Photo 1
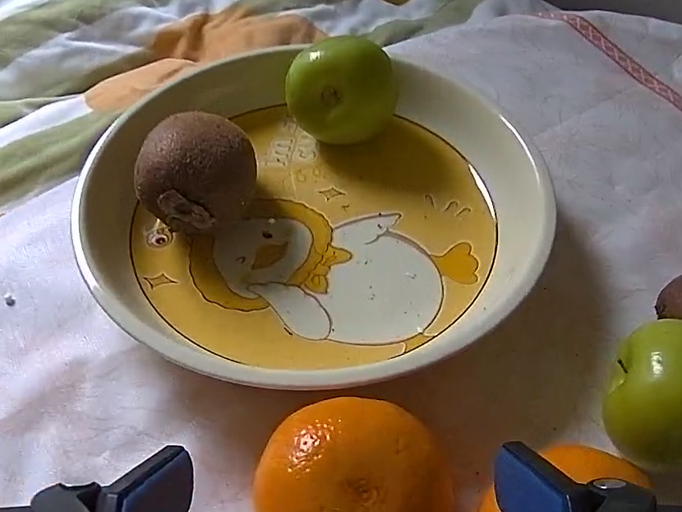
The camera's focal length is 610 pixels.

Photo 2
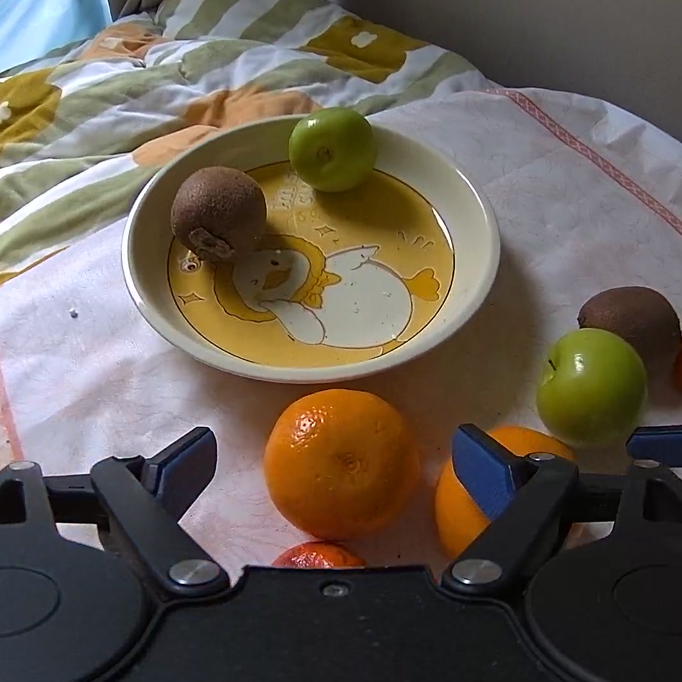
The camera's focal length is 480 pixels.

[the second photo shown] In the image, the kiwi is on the left.
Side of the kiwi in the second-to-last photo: left.
